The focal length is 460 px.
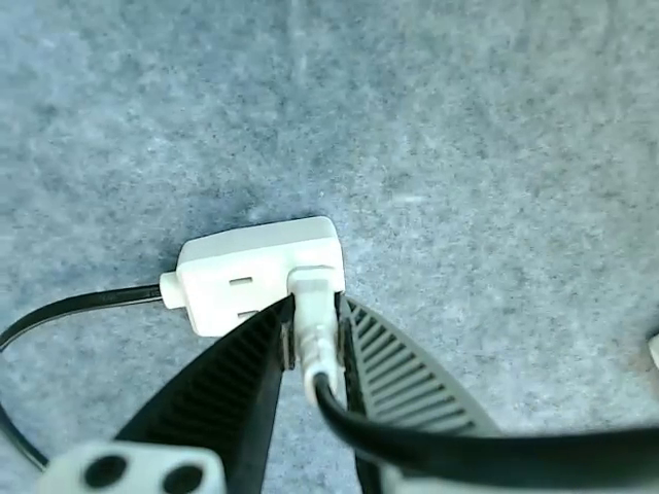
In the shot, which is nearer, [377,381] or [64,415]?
[377,381]

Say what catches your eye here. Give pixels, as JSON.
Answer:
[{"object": "cord", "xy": [463, 447]}, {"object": "white plug", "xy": [314, 292]}, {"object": "outlet socket", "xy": [252, 270]}]

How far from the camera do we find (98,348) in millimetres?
175

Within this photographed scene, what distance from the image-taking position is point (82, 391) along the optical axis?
0.182 metres

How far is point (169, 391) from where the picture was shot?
0.305 ft

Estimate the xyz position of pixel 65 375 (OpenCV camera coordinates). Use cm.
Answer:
(-10.1, 4.9, 17.9)

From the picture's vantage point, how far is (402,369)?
97mm

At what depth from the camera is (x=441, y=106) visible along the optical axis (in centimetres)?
15.1

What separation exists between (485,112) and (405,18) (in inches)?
1.55

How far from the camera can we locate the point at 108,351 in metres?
0.175

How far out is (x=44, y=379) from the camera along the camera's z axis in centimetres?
17.9

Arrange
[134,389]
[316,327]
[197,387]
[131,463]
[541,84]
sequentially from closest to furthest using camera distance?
1. [131,463]
2. [197,387]
3. [316,327]
4. [541,84]
5. [134,389]

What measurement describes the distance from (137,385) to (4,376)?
0.163 feet

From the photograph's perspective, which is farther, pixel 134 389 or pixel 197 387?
pixel 134 389

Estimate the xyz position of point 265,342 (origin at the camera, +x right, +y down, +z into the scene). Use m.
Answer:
(-0.015, 0.022, 0.108)

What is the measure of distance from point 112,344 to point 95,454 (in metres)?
0.110

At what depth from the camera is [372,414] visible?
8.8cm

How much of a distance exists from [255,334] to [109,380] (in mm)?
103
